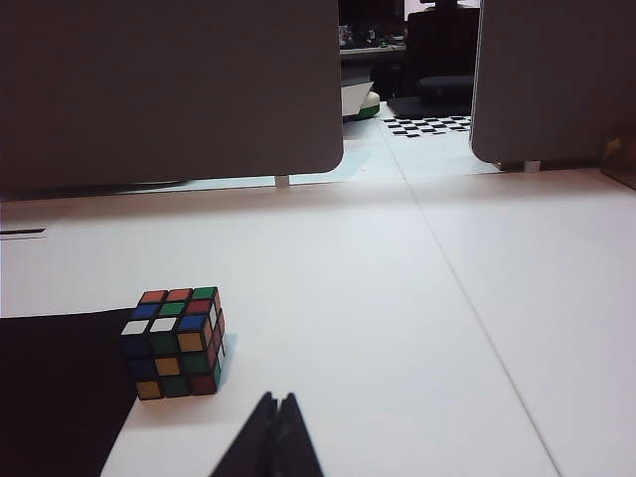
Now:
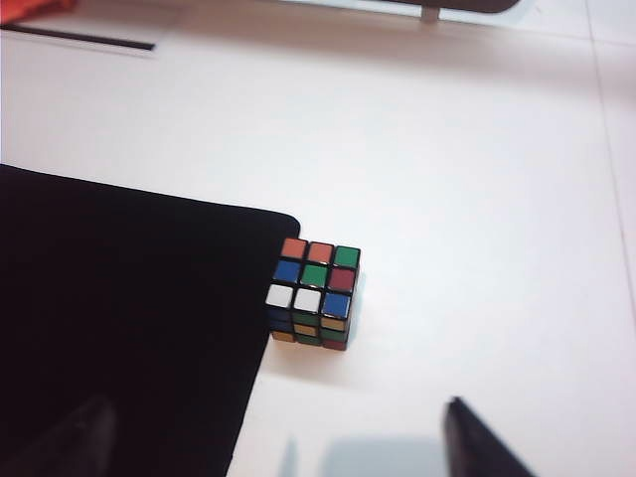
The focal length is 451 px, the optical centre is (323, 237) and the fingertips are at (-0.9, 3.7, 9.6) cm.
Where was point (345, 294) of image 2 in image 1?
[202, 314]
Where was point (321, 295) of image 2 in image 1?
[177, 319]
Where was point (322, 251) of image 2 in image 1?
[180, 294]
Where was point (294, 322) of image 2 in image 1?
[154, 356]
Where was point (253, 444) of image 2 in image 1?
out of view
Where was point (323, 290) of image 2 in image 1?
[179, 316]
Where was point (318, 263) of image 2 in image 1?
[176, 301]
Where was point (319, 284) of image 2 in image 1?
[175, 313]
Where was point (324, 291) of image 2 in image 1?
[180, 316]
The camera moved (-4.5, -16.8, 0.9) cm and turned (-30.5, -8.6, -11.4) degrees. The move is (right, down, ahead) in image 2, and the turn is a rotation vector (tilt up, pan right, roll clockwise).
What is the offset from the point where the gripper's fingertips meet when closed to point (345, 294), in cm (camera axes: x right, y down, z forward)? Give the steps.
Match in image 1: (202, 314)
Lens distortion: small
Corrected for the turn = (202, 314) rotated by (30.5, 8.6, 11.4) degrees = (280, 48)
Disparity in y = 48 - 294 = -246 px
Pixels from centre = 48 - 237 = -189 px
Depth = (focal length × move down - pixels from centre × move ahead) / disparity = (451 × (-16.8) - (-189) × 0.9) / (-246) = (-7576.8 - (-170.1)) / (-246) = -7406.7 / (-246) = 30.1 cm
Right of the camera = (x - centre x) × depth / focal length = (345 - 323) × 30.1 / 451 = 1.5 cm
Down from the camera = (y - centre y) × depth / focal length = (294 - 237) × 30.1 / 451 = 3.8 cm
From the fingertips = (right, down, depth) - fingertips = (1.5, 3.8, 30.1) - (-0.9, 3.7, 9.6) = (2.4, 0.1, 20.5) cm
Would closing now pinch that exact spot? no
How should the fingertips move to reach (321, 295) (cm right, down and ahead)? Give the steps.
Match in image 1: (177, 319)
Lens distortion: small
Corrected for the turn = (177, 319) rotated by (30.5, 8.6, 11.4) degrees = (255, 48)
Disparity in y = 48 - 295 = -247 px
Pixels from centre = 48 - 237 = -189 px
Depth = (focal length × move down - pixels from centre × move ahead) / disparity = (451 × (-16.8) - (-189) × 0.9) / (-247) = (-7576.8 - (-170.1)) / (-247) = -7406.7 / (-247) = 30.0 cm
Right of the camera = (x - centre x) × depth / focal length = (321 - 323) × 30.0 / 451 = -0.1 cm
Down from the camera = (y - centre y) × depth / focal length = (295 - 237) × 30.0 / 451 = 3.9 cm
From the fingertips = (right, down, depth) - fingertips = (-0.1, 3.9, 30.0) - (-0.9, 3.7, 9.6) = (0.8, 0.2, 20.4) cm
Would closing now pinch that exact spot? no
